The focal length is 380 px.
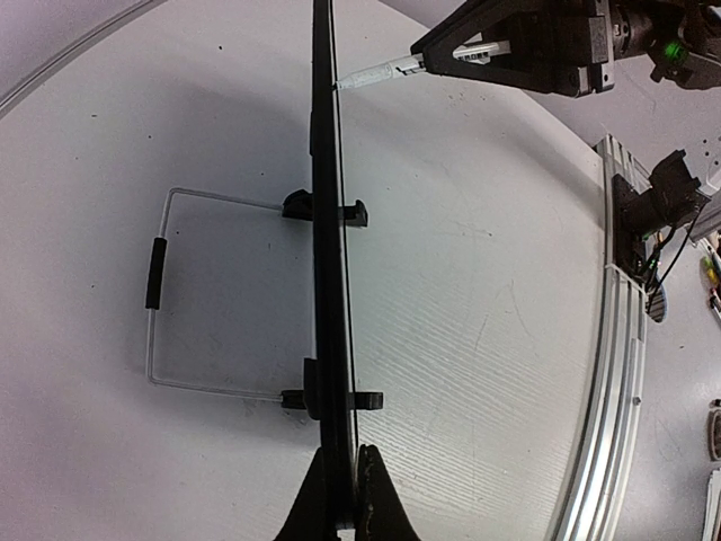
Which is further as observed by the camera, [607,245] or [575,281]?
[607,245]

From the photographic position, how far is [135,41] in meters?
0.352

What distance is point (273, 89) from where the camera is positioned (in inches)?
14.95

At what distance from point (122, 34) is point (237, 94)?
0.190 meters

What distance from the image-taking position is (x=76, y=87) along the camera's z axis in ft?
1.002

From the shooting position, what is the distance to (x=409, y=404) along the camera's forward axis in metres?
0.293

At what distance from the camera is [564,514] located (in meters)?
0.286

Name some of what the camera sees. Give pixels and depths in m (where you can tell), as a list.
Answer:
- wire stand [154, 287]
- board [328, 225]: 0.079 m

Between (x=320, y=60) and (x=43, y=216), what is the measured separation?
11.55 inches

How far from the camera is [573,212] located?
46.8 cm

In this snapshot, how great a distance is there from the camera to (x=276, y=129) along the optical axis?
0.359 metres

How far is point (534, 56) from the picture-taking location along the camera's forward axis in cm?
18.4

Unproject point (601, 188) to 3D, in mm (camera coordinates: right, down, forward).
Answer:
(406, -122, 525)

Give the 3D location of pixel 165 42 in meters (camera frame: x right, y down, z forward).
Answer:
(-0.220, -0.261, 0.364)

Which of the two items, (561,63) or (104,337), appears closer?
(561,63)

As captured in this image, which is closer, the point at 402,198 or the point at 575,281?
the point at 402,198

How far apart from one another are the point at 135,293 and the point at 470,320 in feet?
0.944

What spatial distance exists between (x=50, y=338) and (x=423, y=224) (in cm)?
34.2
